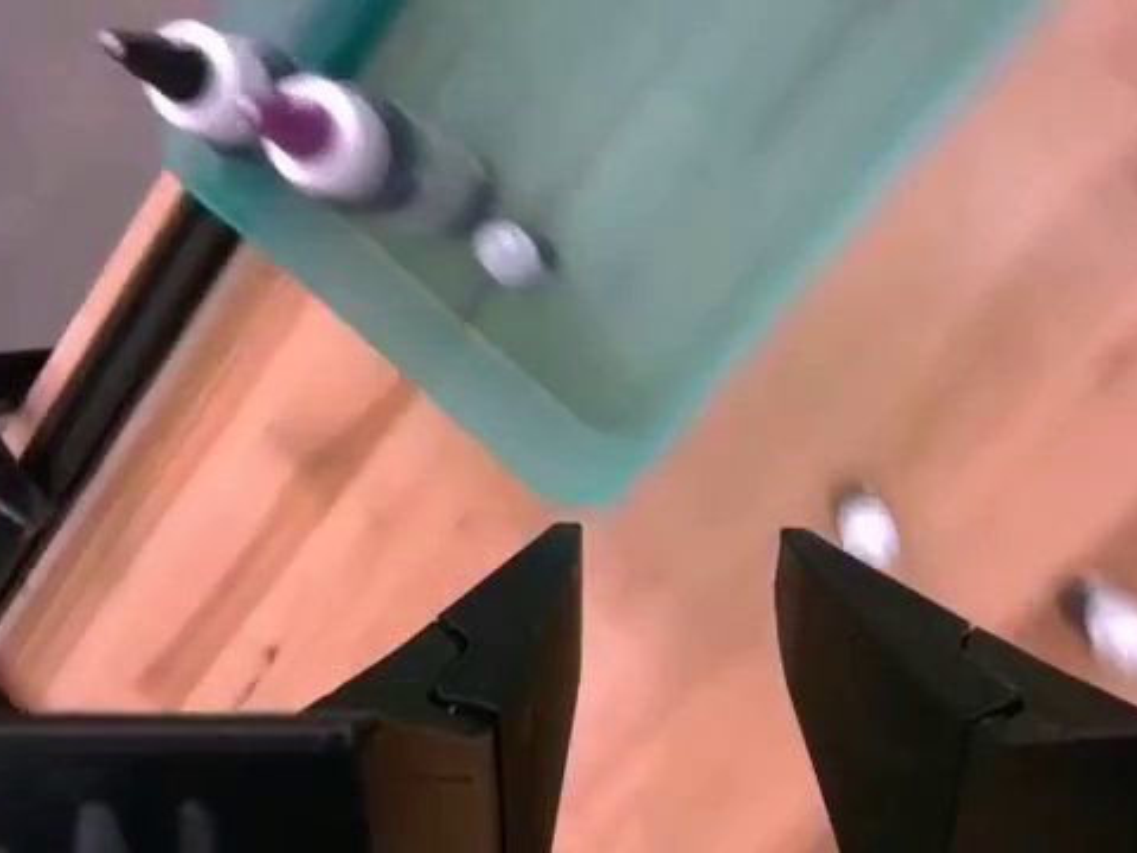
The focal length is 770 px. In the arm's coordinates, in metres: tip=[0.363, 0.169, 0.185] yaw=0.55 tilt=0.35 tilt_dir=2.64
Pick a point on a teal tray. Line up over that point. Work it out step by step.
Teal tray: at (697, 129)
Where the gripper would land: (735, 462)
Offset right in the picture ~ -0.014 m
Offset up in the picture ~ 0.120 m
Picture right, in the arm's axes = (cos(yaw), sin(yaw)) = (cos(0.55), sin(0.55)) = (0.853, 0.523)
Picture up, in the arm's axes = (-sin(yaw), cos(yaw)) = (-0.523, 0.853)
Move = offset right * picture right + offset up * picture up = -0.014 * (0.853, 0.523) + 0.120 * (-0.523, 0.853) = (-0.075, 0.095) m
New position = tip + move = (0.363, 0.169) + (-0.075, 0.095) = (0.288, 0.264) m
Length of the move = sqrt((-0.075)**2 + 0.095**2) = 0.121 m
Lined up already (within 0.02 m)? 0.121 >= 0.02, so no
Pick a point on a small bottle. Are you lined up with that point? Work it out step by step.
Small bottle: at (349, 150)
Where the gripper would land: (735, 462)
Offset right in the picture ~ -0.095 m
Offset up in the picture ~ 0.088 m
Picture right, in the arm's axes = (cos(yaw), sin(yaw)) = (cos(0.55), sin(0.55)) = (0.853, 0.523)
Picture up, in the arm's axes = (-sin(yaw), cos(yaw)) = (-0.523, 0.853)
Move = offset right * picture right + offset up * picture up = -0.095 * (0.853, 0.523) + 0.088 * (-0.523, 0.853) = (-0.127, 0.025) m
New position = tip + move = (0.363, 0.169) + (-0.127, 0.025) = (0.236, 0.194) m
Length of the move = sqrt((-0.127)**2 + 0.025**2) = 0.129 m
Lined up (within 0.02 m)? 0.129 >= 0.02, so no
